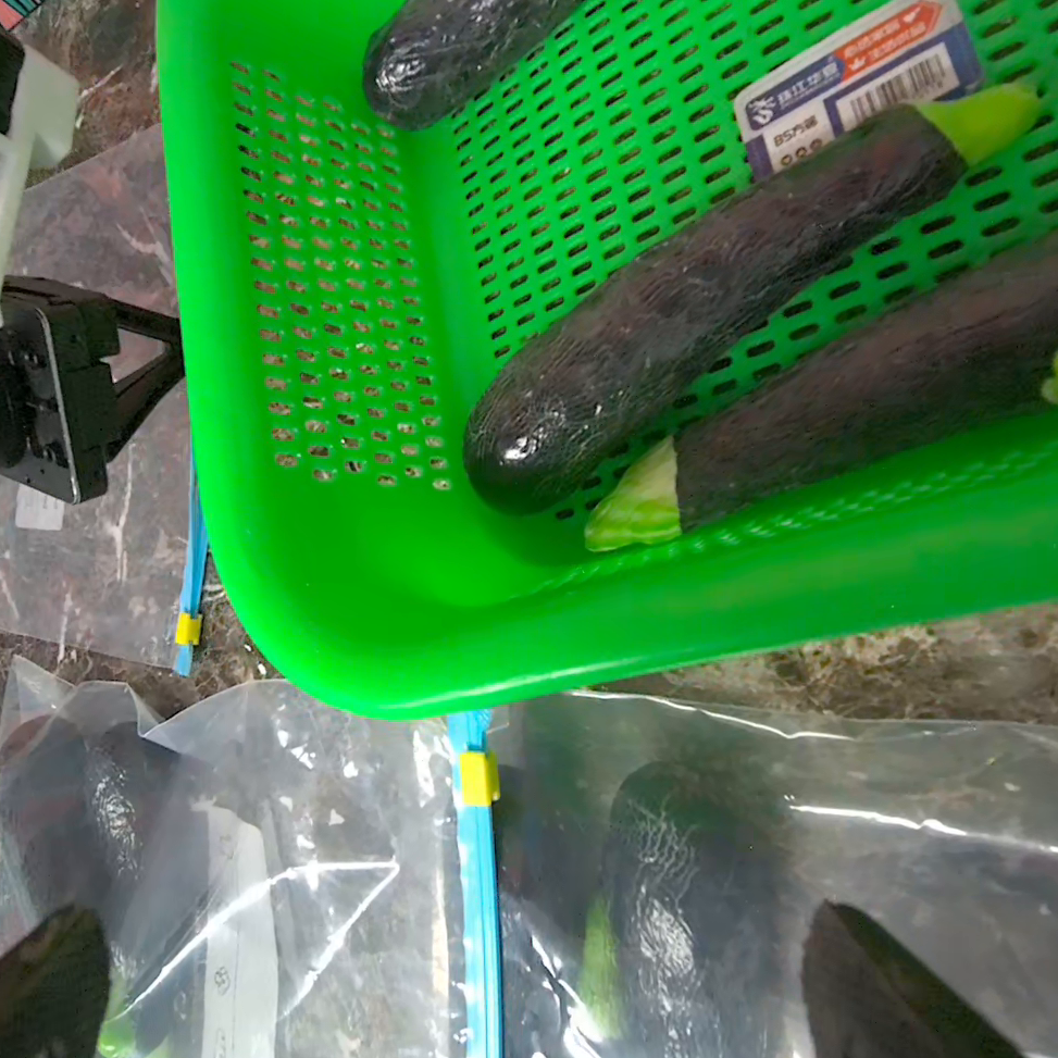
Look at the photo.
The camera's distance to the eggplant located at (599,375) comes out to 197 millimeters.
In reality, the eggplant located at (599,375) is 29 millimeters wide.
